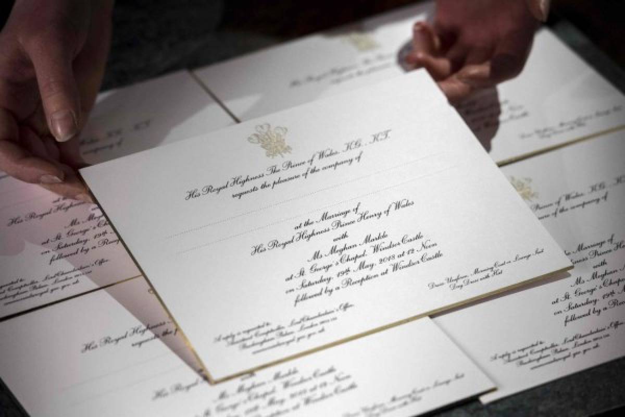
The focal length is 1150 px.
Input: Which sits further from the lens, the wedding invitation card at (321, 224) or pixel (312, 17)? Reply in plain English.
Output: Pixel (312, 17) is the more distant one.
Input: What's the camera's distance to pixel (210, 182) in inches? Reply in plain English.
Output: Somewhere near 18.7 inches.
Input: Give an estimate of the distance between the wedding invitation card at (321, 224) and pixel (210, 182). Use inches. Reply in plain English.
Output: About 2.0 inches, straight-line.
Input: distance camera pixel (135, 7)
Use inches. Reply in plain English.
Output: It's 25.4 inches away.
